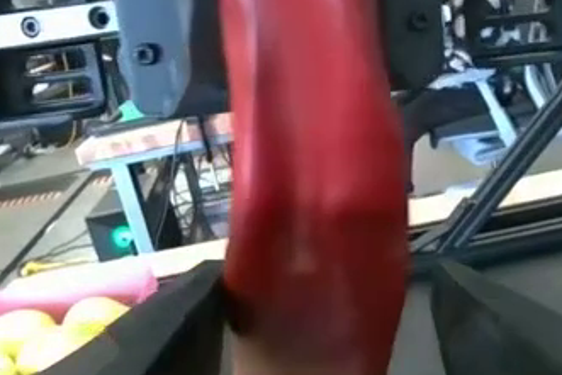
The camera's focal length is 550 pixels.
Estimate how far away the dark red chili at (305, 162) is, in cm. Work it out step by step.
Real size ≈ 2.9 cm
Opposite edges: (232, 168), (405, 156)
Size in pixels = √((405 − 232)² + (168 − 156)²) = 173 px
Depth = focal length × real size / size in pixels = 550 × 2.9 / 173 = 9.2 cm
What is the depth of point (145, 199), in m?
1.74
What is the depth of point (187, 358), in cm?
7.8
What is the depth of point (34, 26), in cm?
15.5
